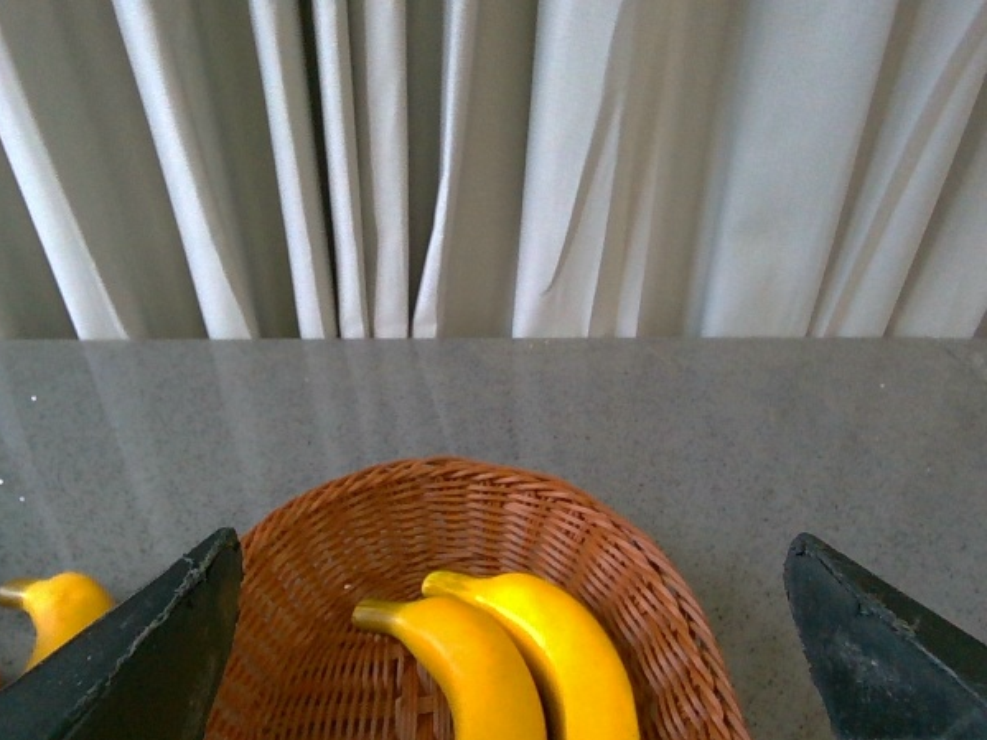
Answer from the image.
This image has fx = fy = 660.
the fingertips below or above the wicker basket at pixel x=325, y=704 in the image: above
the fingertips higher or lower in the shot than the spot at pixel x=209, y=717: higher
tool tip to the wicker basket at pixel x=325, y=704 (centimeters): 26
